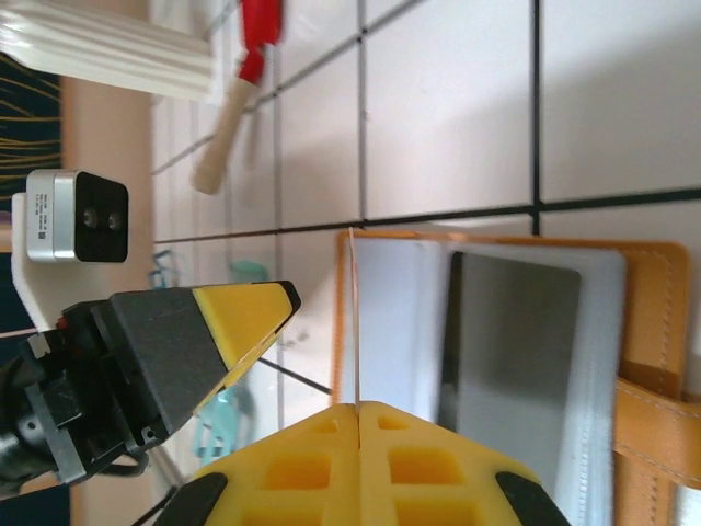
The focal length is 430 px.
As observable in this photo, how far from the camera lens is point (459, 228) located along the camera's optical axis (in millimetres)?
179

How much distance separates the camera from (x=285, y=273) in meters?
0.306

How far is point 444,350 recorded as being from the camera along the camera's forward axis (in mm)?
172

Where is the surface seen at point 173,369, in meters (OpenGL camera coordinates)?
(-0.068, -0.039, -0.166)

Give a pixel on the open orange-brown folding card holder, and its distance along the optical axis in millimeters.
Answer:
(646, 330), 117 millimeters

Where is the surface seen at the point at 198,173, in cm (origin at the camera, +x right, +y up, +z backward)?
(-11.3, 7.0, -32.3)

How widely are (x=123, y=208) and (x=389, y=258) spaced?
0.462 ft

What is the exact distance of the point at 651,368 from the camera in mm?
117

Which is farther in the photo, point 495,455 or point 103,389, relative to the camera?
point 103,389

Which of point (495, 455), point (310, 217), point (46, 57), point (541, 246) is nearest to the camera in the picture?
point (495, 455)

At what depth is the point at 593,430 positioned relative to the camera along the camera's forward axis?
0.124 m

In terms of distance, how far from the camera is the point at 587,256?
0.124 meters

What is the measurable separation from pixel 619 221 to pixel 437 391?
0.092 metres

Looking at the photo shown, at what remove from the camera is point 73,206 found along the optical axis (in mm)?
190

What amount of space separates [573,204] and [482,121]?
0.051 m

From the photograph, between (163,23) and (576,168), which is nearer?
(576,168)

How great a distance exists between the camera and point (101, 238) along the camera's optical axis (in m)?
0.207

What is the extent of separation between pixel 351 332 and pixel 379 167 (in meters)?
0.091
